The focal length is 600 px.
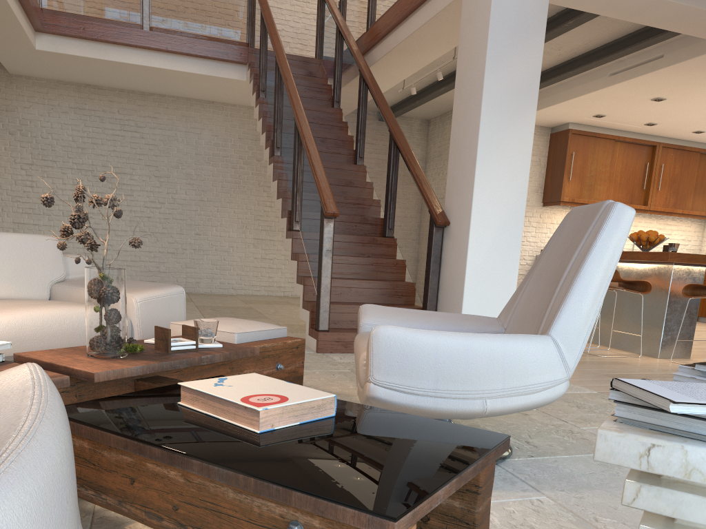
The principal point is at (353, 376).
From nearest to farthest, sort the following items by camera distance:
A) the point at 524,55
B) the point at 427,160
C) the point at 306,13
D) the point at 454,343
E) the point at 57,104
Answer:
1. the point at 454,343
2. the point at 524,55
3. the point at 57,104
4. the point at 306,13
5. the point at 427,160

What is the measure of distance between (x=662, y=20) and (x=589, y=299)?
4.12m

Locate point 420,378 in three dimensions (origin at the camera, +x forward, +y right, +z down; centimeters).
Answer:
(192, 22, 1)

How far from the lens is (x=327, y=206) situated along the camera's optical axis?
4357 millimetres

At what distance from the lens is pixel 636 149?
9218mm

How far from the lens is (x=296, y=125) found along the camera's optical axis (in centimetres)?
520

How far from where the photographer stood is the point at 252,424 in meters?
1.36

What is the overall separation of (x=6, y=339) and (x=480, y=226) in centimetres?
316

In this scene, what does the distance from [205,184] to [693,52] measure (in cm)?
651

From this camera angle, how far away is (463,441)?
4.54 feet

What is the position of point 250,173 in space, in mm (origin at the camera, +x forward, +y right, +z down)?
(9370, -1596, -3160)

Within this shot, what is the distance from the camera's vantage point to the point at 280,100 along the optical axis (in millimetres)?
5976

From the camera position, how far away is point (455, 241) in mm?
4560

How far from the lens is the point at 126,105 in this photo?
28.3ft

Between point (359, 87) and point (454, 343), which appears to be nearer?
point (454, 343)

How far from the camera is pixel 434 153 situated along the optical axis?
389 inches

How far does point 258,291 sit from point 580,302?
812 cm

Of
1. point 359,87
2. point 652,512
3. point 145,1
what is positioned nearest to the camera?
point 652,512

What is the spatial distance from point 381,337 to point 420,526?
0.66 metres

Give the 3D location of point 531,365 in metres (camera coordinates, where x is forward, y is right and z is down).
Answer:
(2.03, 0.60, -0.04)

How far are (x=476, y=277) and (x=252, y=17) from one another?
5.35m

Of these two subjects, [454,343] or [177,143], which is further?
[177,143]

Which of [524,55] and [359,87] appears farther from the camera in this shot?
[359,87]
